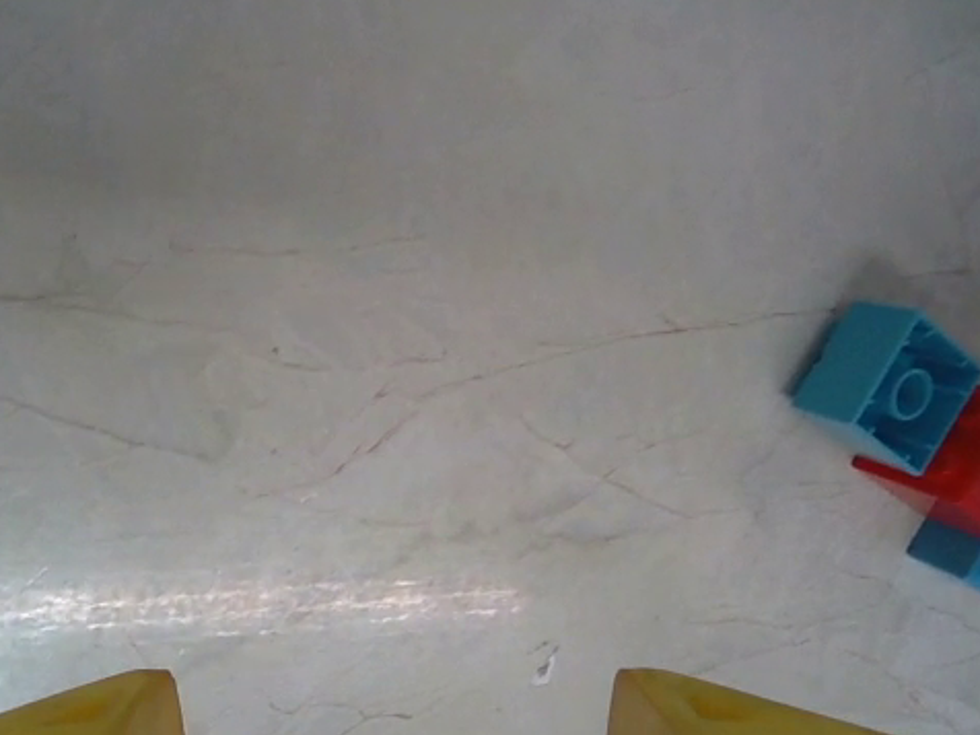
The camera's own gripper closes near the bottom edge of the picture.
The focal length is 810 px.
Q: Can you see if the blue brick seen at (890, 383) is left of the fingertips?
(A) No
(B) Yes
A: A
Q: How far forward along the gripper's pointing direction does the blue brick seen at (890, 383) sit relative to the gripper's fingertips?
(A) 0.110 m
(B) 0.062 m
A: A
